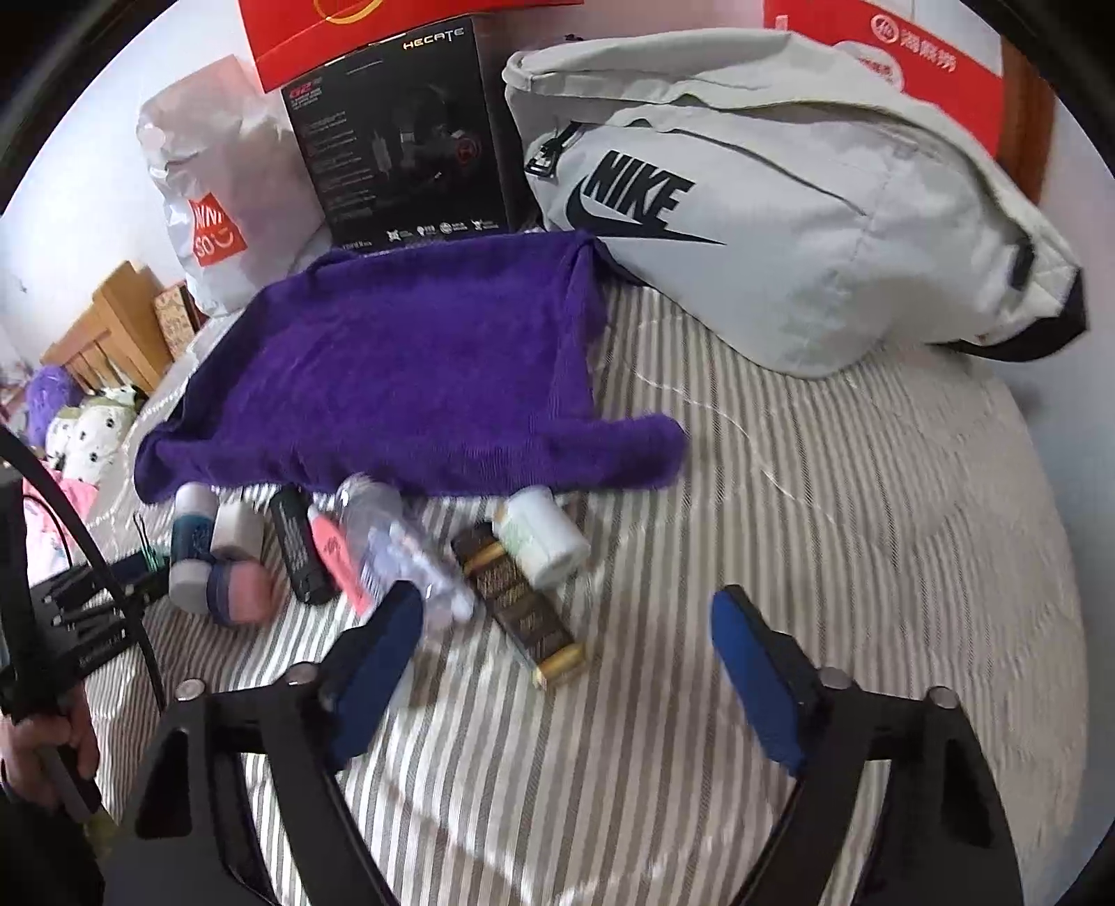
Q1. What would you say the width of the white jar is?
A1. About 1.1in

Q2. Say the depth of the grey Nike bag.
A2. About 6.6in

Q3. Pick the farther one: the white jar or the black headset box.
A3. The black headset box

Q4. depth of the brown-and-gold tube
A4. About 6.6in

